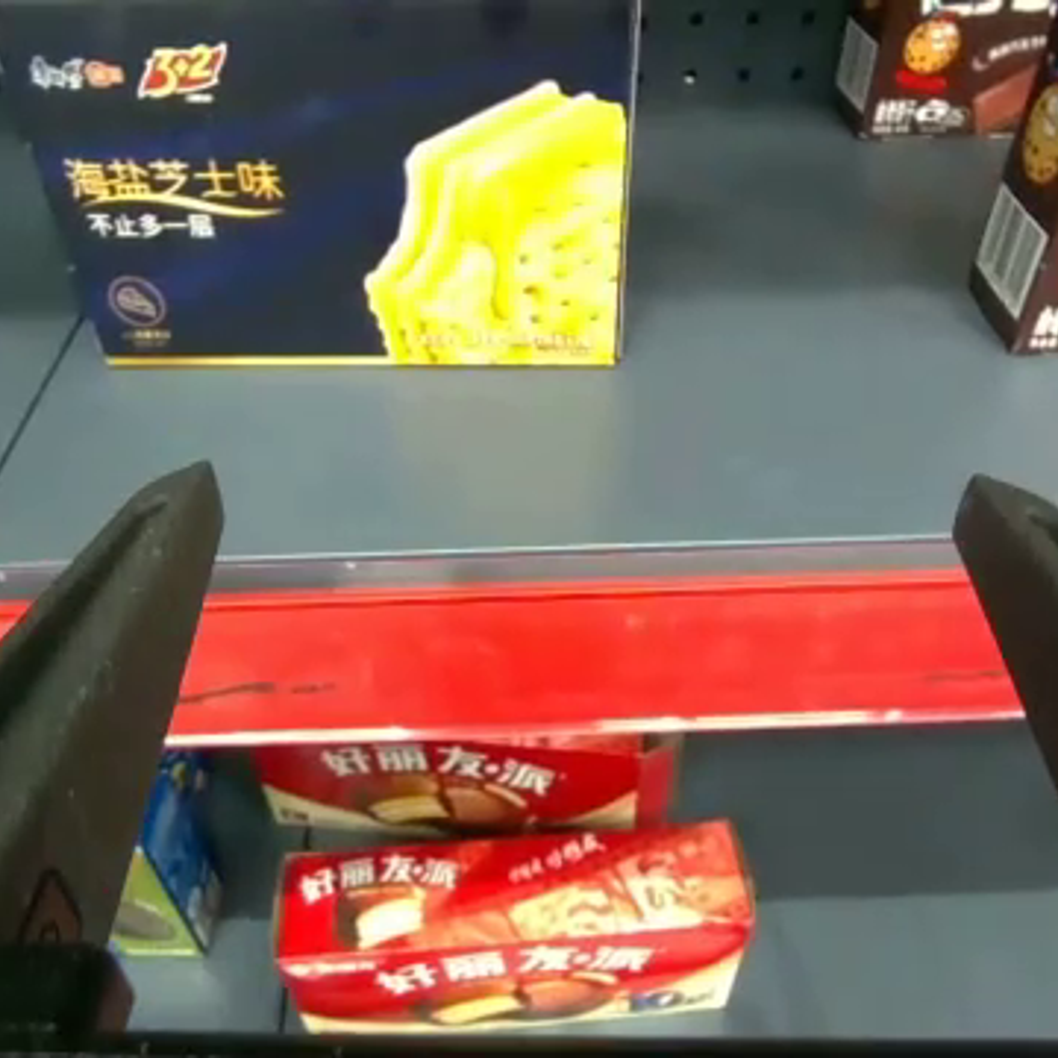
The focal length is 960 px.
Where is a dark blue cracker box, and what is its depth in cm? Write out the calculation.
Position in the image: (339, 177)
Edge pixels: (42, 183), (630, 183)
Span in the image = 630 − 42 = 588 px
Actual span ≈ 15.7 cm
Depth = focal length × actual span / span in the image = 960 × 15.7 / 588 = 25.6 cm
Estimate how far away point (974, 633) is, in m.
0.238
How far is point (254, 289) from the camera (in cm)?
27.7
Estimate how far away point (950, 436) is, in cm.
26.6
